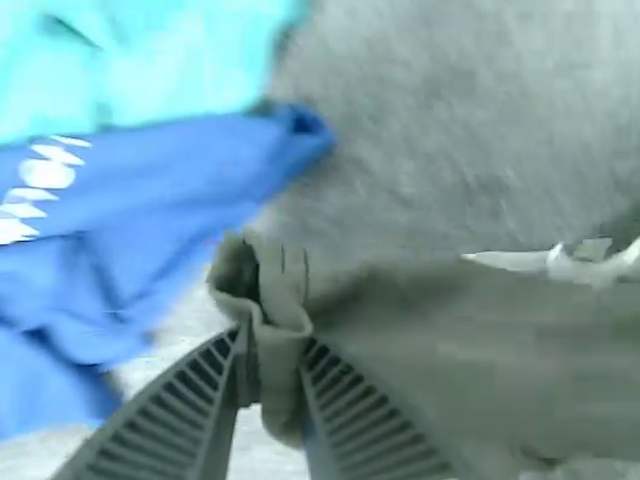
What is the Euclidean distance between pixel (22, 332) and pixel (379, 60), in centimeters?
21.6 cm
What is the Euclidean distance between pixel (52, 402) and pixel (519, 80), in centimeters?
27.3 cm
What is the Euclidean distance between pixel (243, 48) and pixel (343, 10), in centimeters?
5.9 cm
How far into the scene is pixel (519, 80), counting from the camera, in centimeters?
26.1 cm
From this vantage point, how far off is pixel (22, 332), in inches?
10.3 in
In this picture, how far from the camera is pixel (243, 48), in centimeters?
23.8 cm
